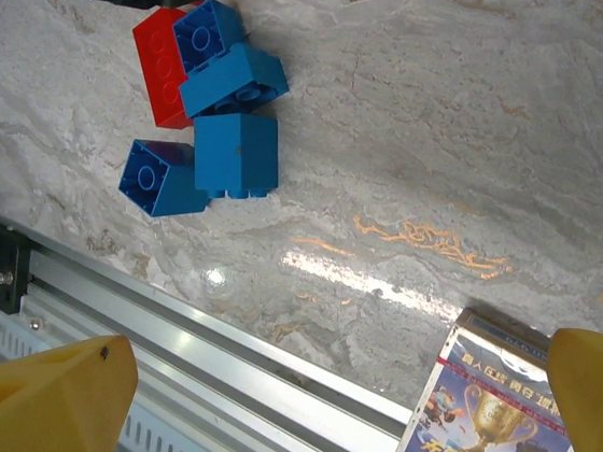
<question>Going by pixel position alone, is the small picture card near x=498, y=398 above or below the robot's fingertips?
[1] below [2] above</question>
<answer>1</answer>
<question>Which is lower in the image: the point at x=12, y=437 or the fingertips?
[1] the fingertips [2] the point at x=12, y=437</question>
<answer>2</answer>
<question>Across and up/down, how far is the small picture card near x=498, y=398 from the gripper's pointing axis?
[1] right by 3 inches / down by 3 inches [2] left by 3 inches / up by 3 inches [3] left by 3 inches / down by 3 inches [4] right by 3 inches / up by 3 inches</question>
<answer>1</answer>
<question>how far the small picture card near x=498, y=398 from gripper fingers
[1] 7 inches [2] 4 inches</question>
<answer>2</answer>
